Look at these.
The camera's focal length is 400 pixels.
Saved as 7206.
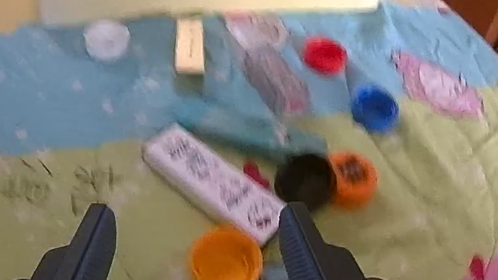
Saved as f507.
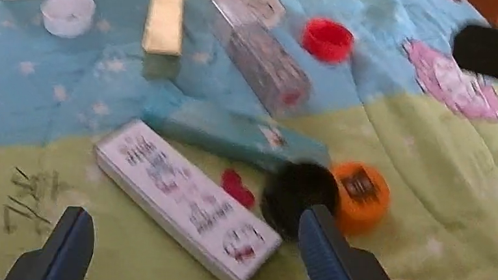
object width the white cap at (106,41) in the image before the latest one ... 3 centimetres.
